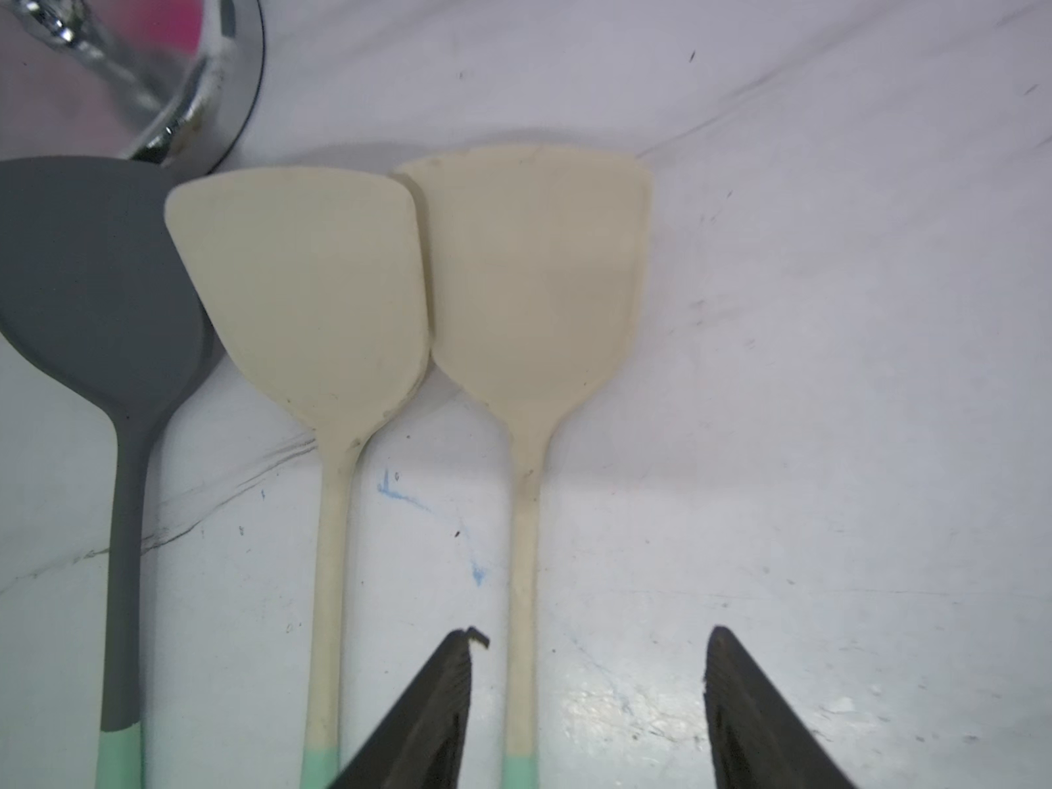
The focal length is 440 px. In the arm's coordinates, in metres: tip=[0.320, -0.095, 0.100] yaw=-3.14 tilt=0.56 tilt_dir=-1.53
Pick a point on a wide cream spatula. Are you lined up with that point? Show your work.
Wide cream spatula: at (297, 242)
Spot straight below the gripper: (577, 549)
Error right in the picture: about -0.096 m
Error up in the picture: about 0.106 m
Picture right, in the arm's axes = (cos(yaw), sin(yaw)) = (cos(-3.14), sin(-3.14)) = (-1.000, -0.002)
Picture up, in the arm's axes = (-sin(yaw), cos(yaw)) = (0.002, -1.000)
Move = error right * picture right + error up * picture up = -0.096 * (-1.000, -0.002) + 0.106 * (0.002, -1.000) = (0.096, -0.106) m
Target = tip + move = (0.320, -0.095) + (0.096, -0.106) = (0.416, -0.201) m
Length of the move = sqrt(0.096^2 + (-0.106)^2) = 0.143 m
Lined up (within 0.02 m)? 0.143 >= 0.02, so no
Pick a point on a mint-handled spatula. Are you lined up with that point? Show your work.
Mint-handled spatula: at (52, 231)
Spot straight below the gripper: (577, 549)
Error right in the picture: about -0.192 m
Error up in the picture: about 0.113 m
Picture right, in the arm's axes = (cos(yaw), sin(yaw)) = (cos(-3.14), sin(-3.14)) = (-1.000, -0.002)
Picture up, in the arm's axes = (-sin(yaw), cos(yaw)) = (0.002, -1.000)
Move = error right * picture right + error up * picture up = -0.192 * (-1.000, -0.002) + 0.113 * (0.002, -1.000) = (0.192, -0.113) m
Target = tip + move = (0.320, -0.095) + (0.192, -0.113) = (0.512, -0.208) m
Length of the move = sqrt(0.192^2 + (-0.113)^2) = 0.223 m
Lined up (within 0.02 m)? 0.223 >= 0.02, so no
